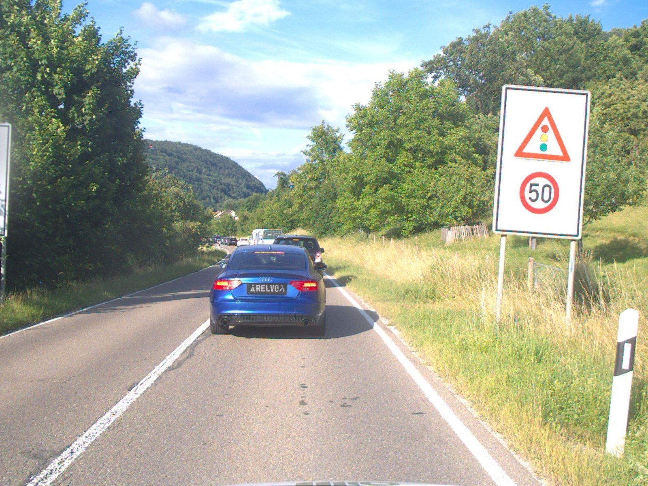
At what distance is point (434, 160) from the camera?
46849 millimetres

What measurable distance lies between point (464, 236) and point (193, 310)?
2587 cm

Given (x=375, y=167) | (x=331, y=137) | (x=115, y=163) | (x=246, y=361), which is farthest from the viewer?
(x=331, y=137)

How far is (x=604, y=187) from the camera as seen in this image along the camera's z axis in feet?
63.7

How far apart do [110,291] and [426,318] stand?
8902 millimetres

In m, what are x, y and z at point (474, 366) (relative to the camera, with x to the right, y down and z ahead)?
(1.68, 1.32, 7.37)

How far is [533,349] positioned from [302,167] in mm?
72456

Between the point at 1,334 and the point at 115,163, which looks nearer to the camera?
the point at 1,334

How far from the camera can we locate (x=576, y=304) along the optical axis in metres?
12.2

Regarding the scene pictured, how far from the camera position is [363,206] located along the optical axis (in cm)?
4677

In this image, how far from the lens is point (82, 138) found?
18.1m

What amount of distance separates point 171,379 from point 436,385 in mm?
2829

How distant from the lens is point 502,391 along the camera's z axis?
6.36 m

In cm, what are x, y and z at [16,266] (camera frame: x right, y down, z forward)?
(-732, 54, 1543)

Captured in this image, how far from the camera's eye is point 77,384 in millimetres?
6735

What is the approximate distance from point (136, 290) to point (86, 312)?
550 cm

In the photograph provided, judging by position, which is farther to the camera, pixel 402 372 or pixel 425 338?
pixel 425 338

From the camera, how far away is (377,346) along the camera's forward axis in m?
9.30

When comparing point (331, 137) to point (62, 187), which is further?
point (331, 137)

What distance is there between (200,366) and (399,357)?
8.41 feet

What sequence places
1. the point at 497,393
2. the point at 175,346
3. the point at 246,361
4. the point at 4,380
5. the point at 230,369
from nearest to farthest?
1. the point at 497,393
2. the point at 4,380
3. the point at 230,369
4. the point at 246,361
5. the point at 175,346

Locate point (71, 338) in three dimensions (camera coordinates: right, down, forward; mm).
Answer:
(-3740, 1347, 9648)

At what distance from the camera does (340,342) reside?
9707 mm
